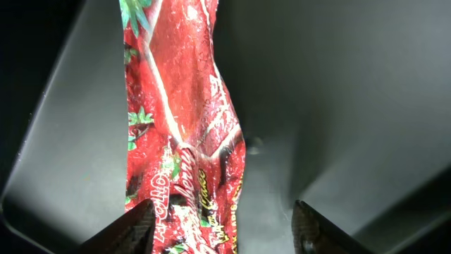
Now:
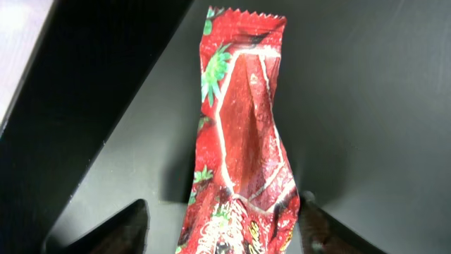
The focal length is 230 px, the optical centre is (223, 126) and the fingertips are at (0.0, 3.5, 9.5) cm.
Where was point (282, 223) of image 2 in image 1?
[230, 170]
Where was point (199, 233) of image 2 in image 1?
[150, 185]
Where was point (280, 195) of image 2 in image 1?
[224, 139]
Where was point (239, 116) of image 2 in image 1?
[180, 56]
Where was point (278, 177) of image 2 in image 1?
[222, 121]
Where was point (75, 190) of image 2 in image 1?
[21, 147]
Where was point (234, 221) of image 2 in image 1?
[185, 172]
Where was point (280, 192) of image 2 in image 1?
[224, 137]
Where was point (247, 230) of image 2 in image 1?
[196, 179]
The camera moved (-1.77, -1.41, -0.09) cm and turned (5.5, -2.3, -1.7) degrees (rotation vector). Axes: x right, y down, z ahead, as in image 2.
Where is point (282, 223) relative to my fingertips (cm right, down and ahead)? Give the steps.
Same point in image 1: (230, 170)
Lens distortion: small
Without the rotation = (230, 170) rotated by (-5.5, 2.3, 1.7) degrees = (238, 194)
Disparity in x = 238 − 282 = -44 px
Pixels from centre = 238 − 223 = 15 px
Depth = (focal length × move right − pixels from centre × move ahead) / disparity = (230 × (-1.77) − 15 × (-0.09)) / (-44) = (-407.1 − (-1.35)) / (-44) = -405.75 / (-44) = 9.2 cm
Right of the camera = (x − centre x) × depth / focal length = (282 − 223) × 9.2 / 230 = 2.4 cm
Down from the camera = (y − centre y) × depth / focal length = (223 − 126) × 9.2 / 230 = 3.9 cm
From the fingertips = (right, down, depth) − fingertips = (2.4, 3.9, 9.2) − (0.0, 3.5, 9.5) = (2.4, 0.4, -0.3) cm
Between the fingers? maybe
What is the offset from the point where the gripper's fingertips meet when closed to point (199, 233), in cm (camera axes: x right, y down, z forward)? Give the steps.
Same point in image 1: (150, 185)
Lens distortion: small
Without the rotation = (150, 185) rotated by (-5.5, 2.3, 1.7) degrees = (156, 206)
Disparity in x = 156 − 199 = -43 px
Pixels from centre = 156 − 223 = -67 px
Depth = (focal length × move right − pixels from centre × move ahead) / disparity = (230 × (-1.77) − (-67) × (-0.09)) / (-43) = (-407.1 − 6.03) / (-43) = -413.13 / (-43) = 9.6 cm
Right of the camera = (x − centre x) × depth / focal length = (199 − 223) × 9.6 / 230 = -1.0 cm
Down from the camera = (y − centre y) × depth / focal length = (233 − 126) × 9.6 / 230 = 4.5 cm
From the fingertips = (right, down, depth) − fingertips = (-1.0, 4.5, 9.6) − (0.0, 3.5, 9.5) = (-1.0, 1.0, 0.1) cm
Between the fingers? yes
